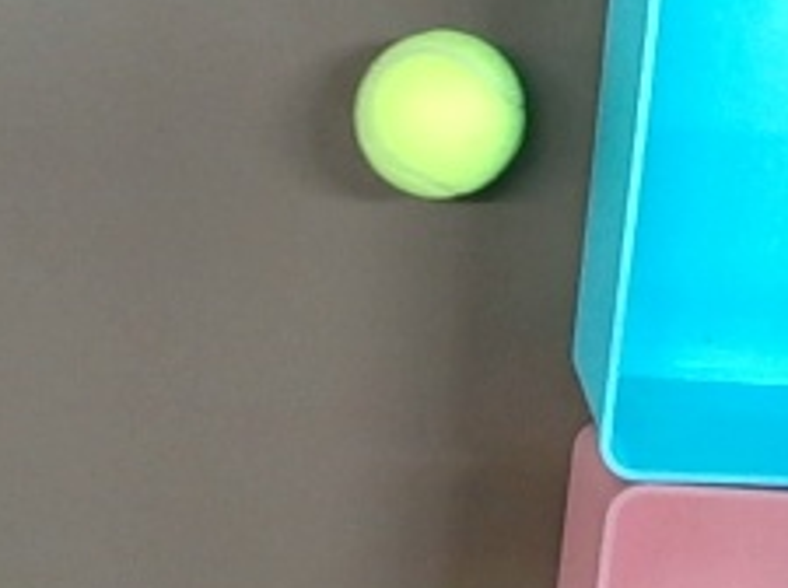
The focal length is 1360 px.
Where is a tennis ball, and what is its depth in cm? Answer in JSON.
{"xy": [443, 96], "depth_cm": 52.6}
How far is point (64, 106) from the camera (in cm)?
57.7
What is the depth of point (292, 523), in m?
0.614
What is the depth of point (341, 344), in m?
0.597
